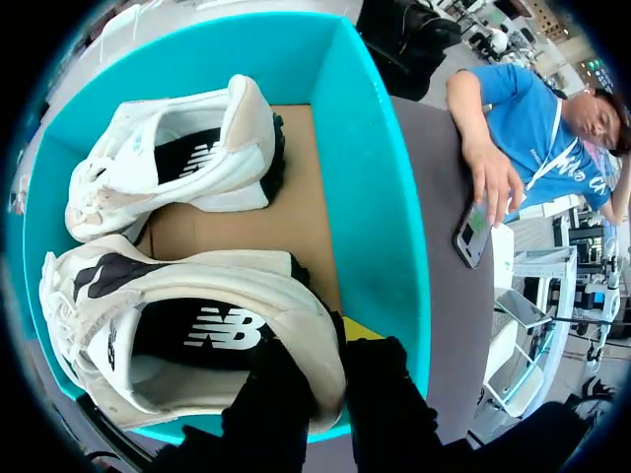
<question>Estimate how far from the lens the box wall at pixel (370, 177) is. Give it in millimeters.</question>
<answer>approximately 124 mm</answer>
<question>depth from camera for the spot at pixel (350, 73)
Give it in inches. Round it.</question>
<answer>approximately 4 in</answer>
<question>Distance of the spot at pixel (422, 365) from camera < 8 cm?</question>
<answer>no</answer>
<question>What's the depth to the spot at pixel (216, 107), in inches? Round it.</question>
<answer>approximately 5 in</answer>
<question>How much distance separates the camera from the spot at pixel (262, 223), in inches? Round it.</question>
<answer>approximately 8 in</answer>
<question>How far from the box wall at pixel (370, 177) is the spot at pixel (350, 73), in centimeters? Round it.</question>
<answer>approximately 8 cm</answer>
